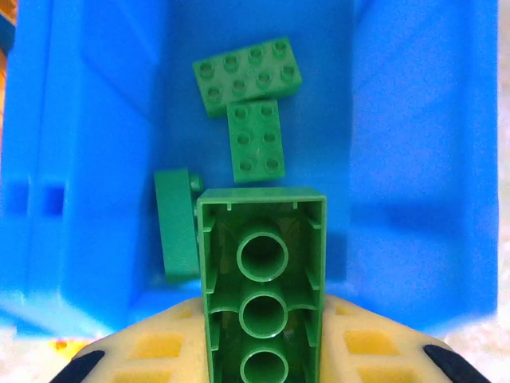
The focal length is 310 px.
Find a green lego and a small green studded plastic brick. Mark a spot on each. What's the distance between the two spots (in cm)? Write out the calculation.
Green lego: at (260, 71), depth ≈ 19.4 cm
Small green studded plastic brick: at (253, 121), depth ≈ 19.2 cm
Gap across the image ≈ 3.2 cm
Depth gap = 19.4 - 19.2 = 0.2 cm
Total distance = √(gap across the image² + depth gap²) = √(3.2² + 0.2²) = 3.2 cm
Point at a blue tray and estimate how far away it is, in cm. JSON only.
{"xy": [388, 123], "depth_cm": 16.5}
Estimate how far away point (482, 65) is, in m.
0.108
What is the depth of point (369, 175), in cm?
18.6
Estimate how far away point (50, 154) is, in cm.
9.8
